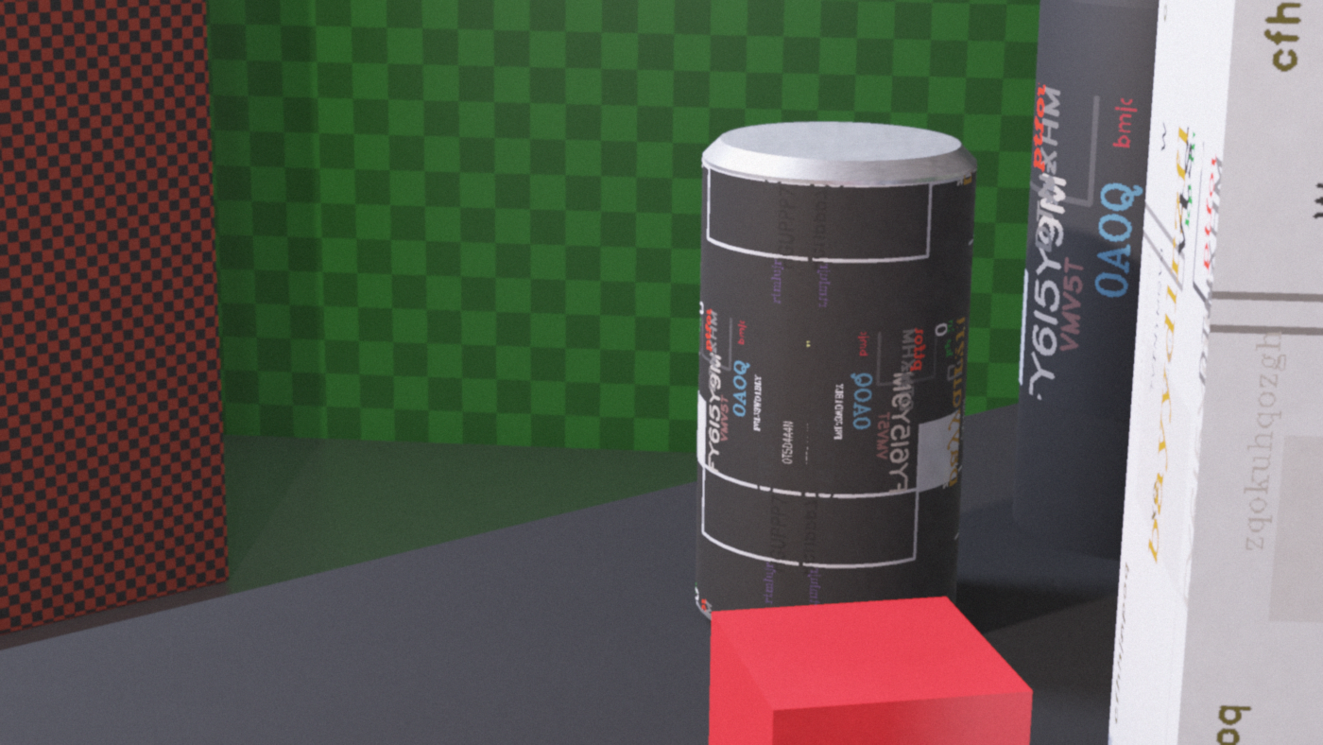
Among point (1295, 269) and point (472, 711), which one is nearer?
point (1295, 269)

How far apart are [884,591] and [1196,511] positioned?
206 mm

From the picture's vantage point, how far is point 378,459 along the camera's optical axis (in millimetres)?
3795

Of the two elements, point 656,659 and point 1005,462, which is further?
point 1005,462

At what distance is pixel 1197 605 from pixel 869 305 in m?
0.188

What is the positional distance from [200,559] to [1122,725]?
2874 mm

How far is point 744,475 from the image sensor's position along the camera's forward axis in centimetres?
53.8

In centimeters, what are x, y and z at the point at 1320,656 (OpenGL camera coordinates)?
(10.1, -4.3, -34.2)

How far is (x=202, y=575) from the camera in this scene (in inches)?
125.40

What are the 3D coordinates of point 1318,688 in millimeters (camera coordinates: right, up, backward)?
(101, -48, -344)

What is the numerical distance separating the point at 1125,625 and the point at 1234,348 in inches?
3.53

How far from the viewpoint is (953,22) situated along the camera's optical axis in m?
3.624

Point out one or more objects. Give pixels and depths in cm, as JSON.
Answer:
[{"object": "can", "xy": [832, 364], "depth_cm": 52.2}]

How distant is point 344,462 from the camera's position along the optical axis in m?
3.772

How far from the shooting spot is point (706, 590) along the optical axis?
0.559 meters

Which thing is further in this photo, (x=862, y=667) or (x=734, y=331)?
(x=734, y=331)

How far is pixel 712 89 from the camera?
3688 mm

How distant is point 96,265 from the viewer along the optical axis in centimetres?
298.1
